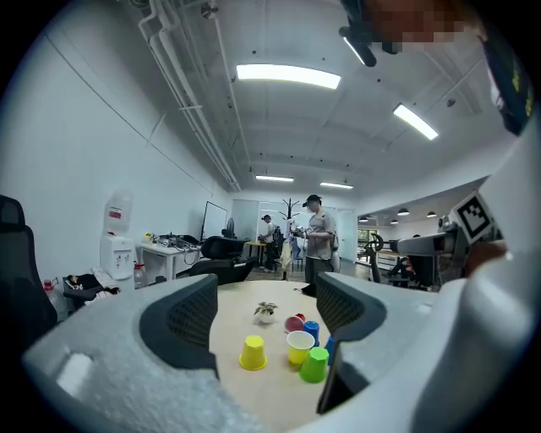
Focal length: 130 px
Operator: Estimate how far from the lens the standing person at (319, 241) is. Measure in feet.
Robot: 5.3 ft
Operator: Estimate depth: the point at (222, 309). Measure in feet.
Robot: 1.5 ft
Operator: distance from camera to the point at (291, 151)? Measure in feet.
Robot: 12.9 ft
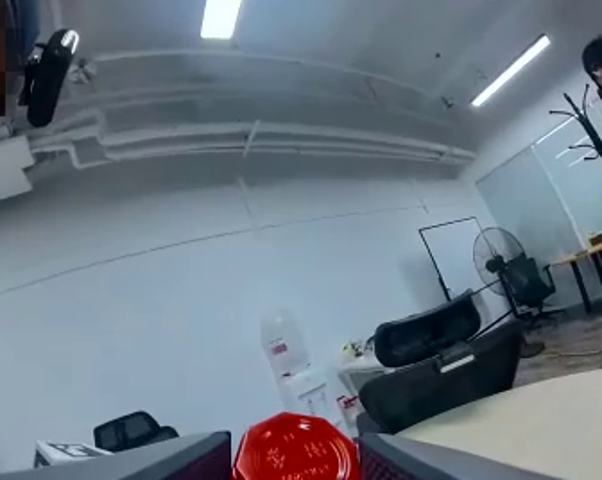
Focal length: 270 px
Operator: Estimate how far from the lens the point at (124, 262) is. Measure in feet.
Robot: 6.1 ft
Operator: Estimate depth: the point at (309, 205). Measure in feet.
Robot: 9.3 ft
Operator: distance from camera to the point at (101, 117)? Measure in feet.
Robot: 5.6 ft
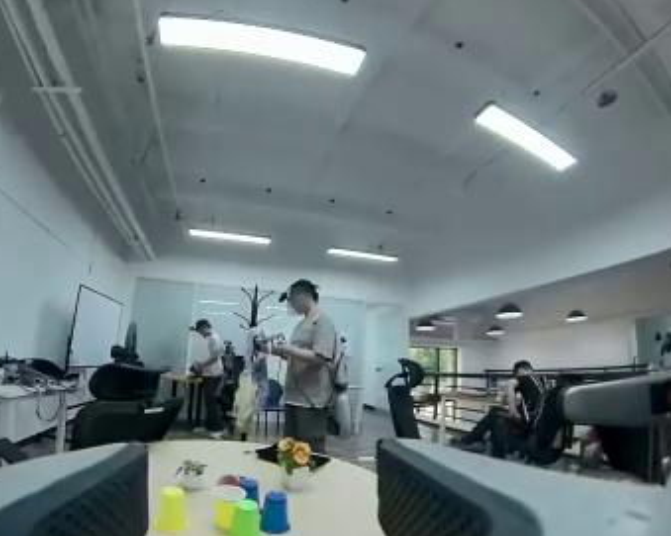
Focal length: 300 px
Operator: Estimate how far from the lens the yellow cup at (173, 509) is. Measure in feet.
Robot: 1.4 ft
Operator: Estimate depth: the point at (109, 151). Measure in feet.
Robot: 9.1 ft
Operator: distance from camera to the point at (303, 269)? Measure in feet.
Robot: 18.5 ft
